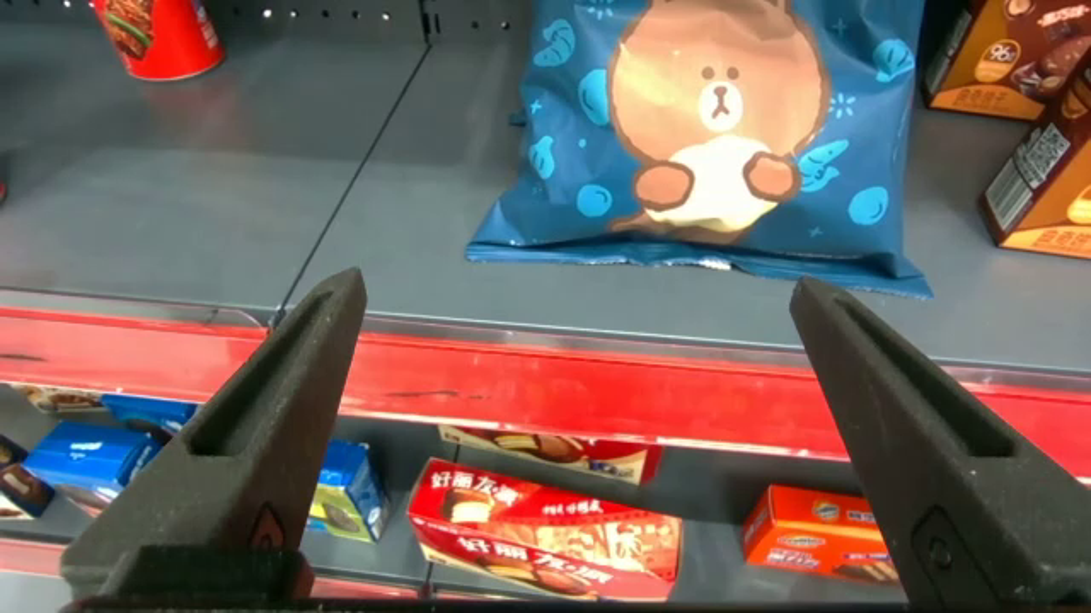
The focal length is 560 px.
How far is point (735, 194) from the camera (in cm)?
21.4
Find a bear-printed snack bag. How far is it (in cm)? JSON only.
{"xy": [718, 108], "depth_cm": 20.2}
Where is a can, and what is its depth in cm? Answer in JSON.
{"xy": [161, 33], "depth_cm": 35.1}
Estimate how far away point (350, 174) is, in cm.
29.8
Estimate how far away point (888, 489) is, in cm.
9.0
